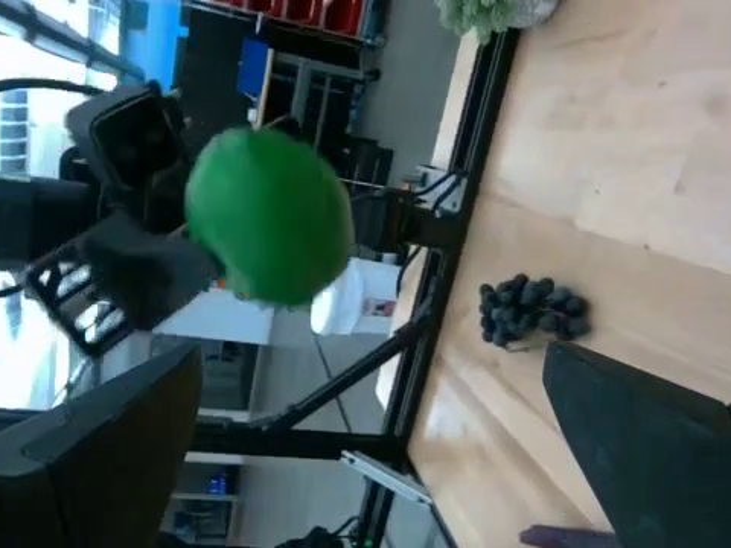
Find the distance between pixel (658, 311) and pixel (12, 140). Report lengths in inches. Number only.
166.6
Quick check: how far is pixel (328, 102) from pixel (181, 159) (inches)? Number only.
160.5
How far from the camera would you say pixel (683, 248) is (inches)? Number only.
15.4
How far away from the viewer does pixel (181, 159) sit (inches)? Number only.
11.1
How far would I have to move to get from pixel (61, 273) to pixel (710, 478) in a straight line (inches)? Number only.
9.9
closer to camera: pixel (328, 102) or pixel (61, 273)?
pixel (61, 273)
